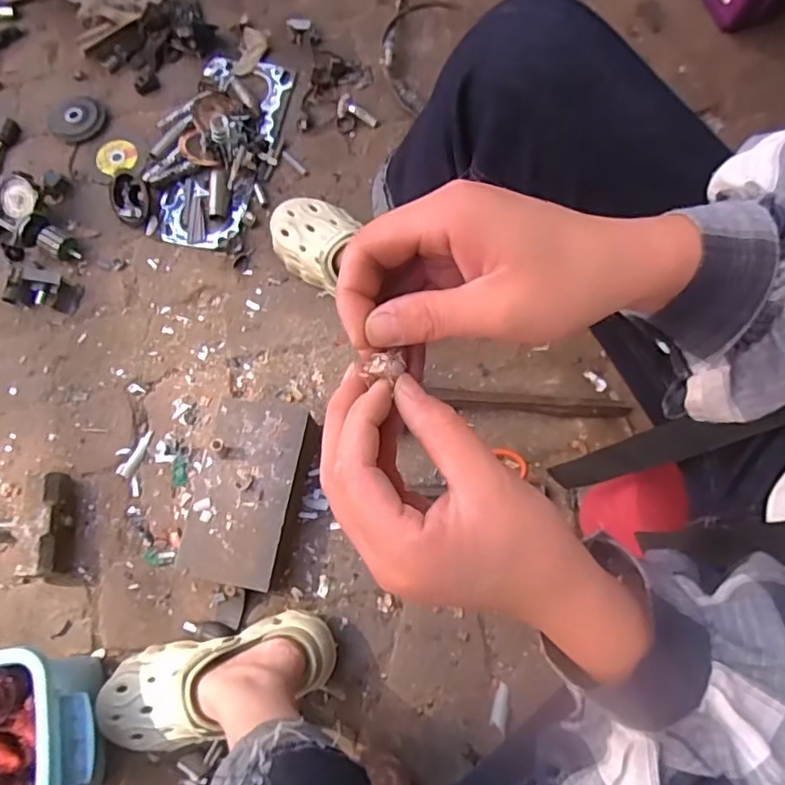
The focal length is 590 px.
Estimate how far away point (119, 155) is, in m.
0.909
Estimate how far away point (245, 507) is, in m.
0.726
